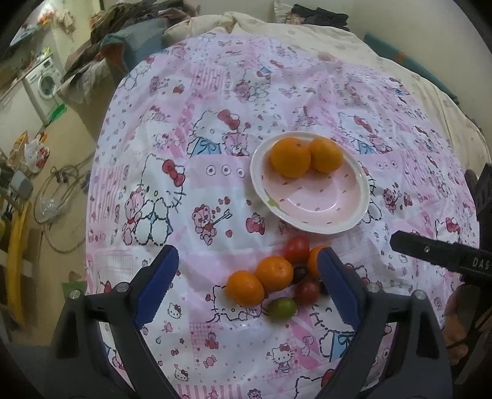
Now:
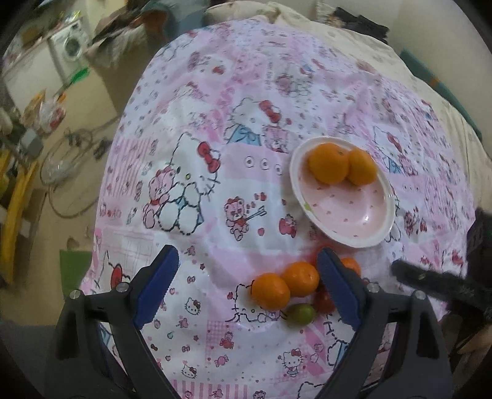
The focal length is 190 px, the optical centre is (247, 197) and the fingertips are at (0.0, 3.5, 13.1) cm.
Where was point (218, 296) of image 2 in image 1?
[197, 299]
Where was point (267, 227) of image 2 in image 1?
[234, 229]
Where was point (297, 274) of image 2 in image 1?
[267, 269]
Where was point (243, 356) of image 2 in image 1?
[230, 355]
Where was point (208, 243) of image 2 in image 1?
[180, 251]
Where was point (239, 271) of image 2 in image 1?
[213, 273]
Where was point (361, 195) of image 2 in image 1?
[331, 182]
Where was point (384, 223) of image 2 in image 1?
[359, 205]
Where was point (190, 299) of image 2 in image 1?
[171, 304]
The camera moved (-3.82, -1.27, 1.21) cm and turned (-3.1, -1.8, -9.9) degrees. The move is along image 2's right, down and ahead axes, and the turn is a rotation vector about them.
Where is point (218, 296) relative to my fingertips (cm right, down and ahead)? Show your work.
Match in image 1: (197, 299)
Lens distortion: too large to triangulate
Depth by eye ≈ 18.2 cm
Right of the camera ≈ -3.0 cm
Down from the camera ≈ 10.7 cm
Offset = (right, down, depth) - fingertips = (-3.0, 10.7, 18.2) - (0.0, 3.5, 13.1) = (-3.0, 7.2, 5.1) cm
Between the fingers? no
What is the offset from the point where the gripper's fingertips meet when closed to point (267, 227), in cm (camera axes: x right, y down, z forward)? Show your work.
Match in image 1: (234, 229)
Lens distortion: small
Corrected for the turn = (234, 229) rotated by (3.1, 1.8, 9.9) degrees = (236, 216)
Shift in x = 236 - 267 = -31 px
Pixels from centre = 236 - 247 = -11 px
Depth = (focal length × move right - pixels from centre × move ahead) / shift = (190 × (-3.82) - (-11) × 1.21) / (-31) = (-725.8 - (-13.31)) / (-31) = -712.49 / (-31) = 23.0 cm
Right of the camera ≈ 2.5 cm
Down from the camera ≈ 3.8 cm
Offset = (right, down, depth) - fingertips = (2.5, 3.8, 23.0) - (0.0, 3.5, 13.1) = (2.5, 0.3, 9.9) cm
Between the fingers? no
